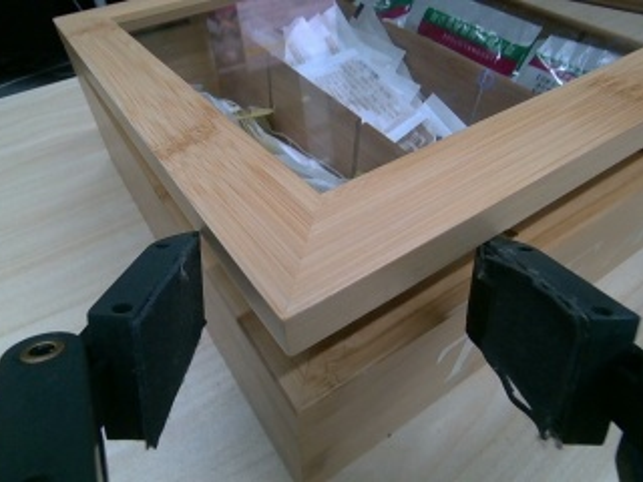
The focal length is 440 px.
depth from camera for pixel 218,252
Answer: 8.8 cm
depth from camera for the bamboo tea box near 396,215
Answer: 8.7 cm
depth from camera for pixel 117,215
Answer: 23.8 cm
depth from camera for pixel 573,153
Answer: 9.9 cm
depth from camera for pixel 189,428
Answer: 16.2 cm
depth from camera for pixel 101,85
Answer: 15.9 cm
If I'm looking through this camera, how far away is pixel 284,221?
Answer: 8.7 cm
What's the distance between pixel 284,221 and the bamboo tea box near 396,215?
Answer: 2.2 cm
